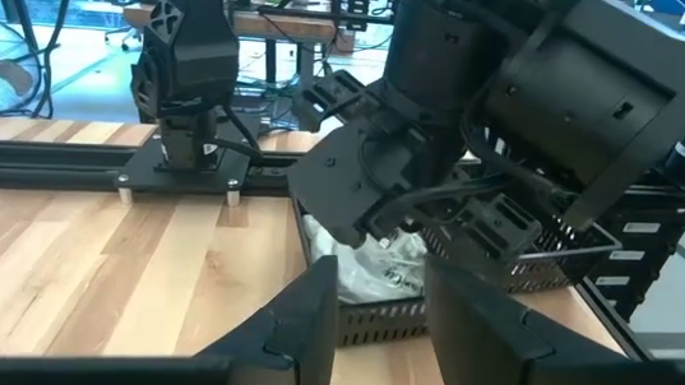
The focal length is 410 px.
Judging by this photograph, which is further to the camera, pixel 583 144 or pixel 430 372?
pixel 430 372

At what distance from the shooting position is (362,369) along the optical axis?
26.9 cm

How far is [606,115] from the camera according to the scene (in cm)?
14.2

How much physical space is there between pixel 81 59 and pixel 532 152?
14.091 ft

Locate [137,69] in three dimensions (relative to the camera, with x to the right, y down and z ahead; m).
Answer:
(-0.191, -0.114, 0.387)

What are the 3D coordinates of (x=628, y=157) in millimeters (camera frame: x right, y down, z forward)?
(100, -12, 141)

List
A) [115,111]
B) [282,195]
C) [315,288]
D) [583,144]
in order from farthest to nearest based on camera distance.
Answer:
[115,111], [282,195], [583,144], [315,288]

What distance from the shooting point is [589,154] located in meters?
0.148

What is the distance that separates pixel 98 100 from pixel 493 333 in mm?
3333

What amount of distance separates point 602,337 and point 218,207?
1.170 ft

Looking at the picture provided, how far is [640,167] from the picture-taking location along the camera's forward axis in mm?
140

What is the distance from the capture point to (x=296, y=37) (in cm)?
160.5

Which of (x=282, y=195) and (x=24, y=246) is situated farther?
(x=282, y=195)

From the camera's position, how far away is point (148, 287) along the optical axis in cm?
31.9

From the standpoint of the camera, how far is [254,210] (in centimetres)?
42.3

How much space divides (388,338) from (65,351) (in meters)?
0.211

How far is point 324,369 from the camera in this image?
0.078 meters

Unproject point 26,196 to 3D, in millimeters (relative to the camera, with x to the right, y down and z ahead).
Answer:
(-316, 5, 414)

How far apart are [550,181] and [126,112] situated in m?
2.963

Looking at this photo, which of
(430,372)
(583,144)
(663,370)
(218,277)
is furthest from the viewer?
(218,277)

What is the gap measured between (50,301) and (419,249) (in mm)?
273

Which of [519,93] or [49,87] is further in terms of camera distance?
[49,87]

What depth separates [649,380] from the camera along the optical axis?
37mm
